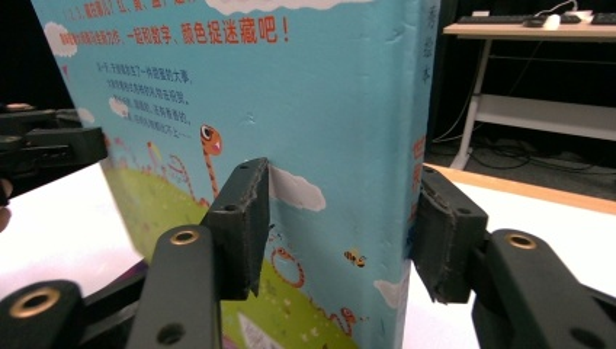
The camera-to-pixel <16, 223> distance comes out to 42.2 cm.
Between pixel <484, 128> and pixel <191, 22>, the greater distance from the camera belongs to pixel <484, 128>.
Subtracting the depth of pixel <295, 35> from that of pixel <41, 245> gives 30.5 cm.
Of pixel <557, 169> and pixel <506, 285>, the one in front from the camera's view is pixel <506, 285>.
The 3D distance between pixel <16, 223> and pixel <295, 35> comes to 52.9 cm.
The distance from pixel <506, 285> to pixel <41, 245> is 48.7 cm.
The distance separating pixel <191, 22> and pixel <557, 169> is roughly 214.0 cm.
